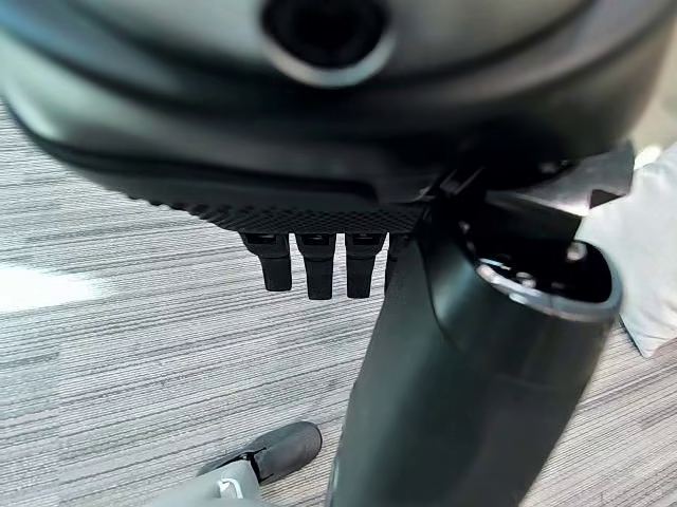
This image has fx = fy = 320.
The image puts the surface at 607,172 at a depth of 6.3 centimeters.
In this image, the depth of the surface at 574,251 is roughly 6.2 centimeters.
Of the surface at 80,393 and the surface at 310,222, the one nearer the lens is the surface at 310,222.
